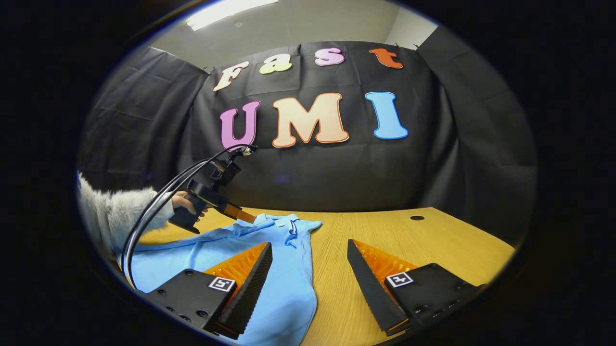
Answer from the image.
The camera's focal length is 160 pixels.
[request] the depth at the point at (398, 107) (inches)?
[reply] ~22 inches.
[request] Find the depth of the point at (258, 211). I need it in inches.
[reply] ~28 inches.
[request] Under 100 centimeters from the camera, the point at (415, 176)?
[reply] Yes.
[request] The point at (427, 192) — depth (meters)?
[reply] ~0.56 meters.
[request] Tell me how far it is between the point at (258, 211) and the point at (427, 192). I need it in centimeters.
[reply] ~84 centimeters.
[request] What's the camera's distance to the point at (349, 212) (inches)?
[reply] ~25 inches.
